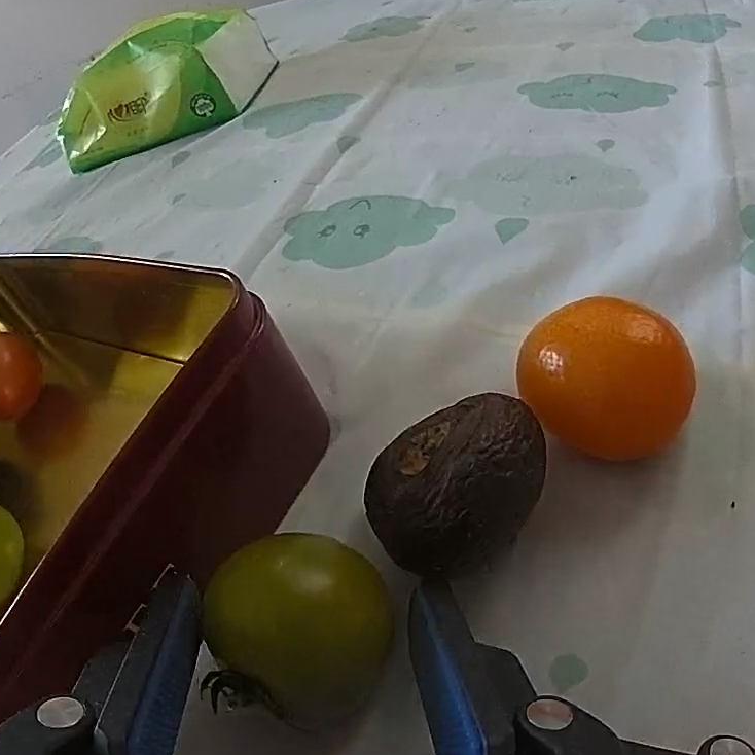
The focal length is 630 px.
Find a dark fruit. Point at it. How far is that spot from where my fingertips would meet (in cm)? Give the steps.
Where the fingertips would meet: pixel (305, 602), depth ≈ 12.9 cm
Dark fruit: pixel (454, 484), depth ≈ 11.5 cm
Forward = object depth − fingertip depth = 11.5 − 12.9 = -1.4 cm
Right of the fingertips ≈ 2.7 cm
Down from the fingertips ≈ -2.6 cm
Straight-line distance = √(forward² + right² + down²) = √((-1.4)² + 2.7² + (-2.6)²) = 4.0 cm
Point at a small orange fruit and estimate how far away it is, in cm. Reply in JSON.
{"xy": [608, 378], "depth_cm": 11.6}
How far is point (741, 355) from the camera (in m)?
0.131
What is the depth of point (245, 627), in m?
0.103
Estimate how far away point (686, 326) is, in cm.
14.3
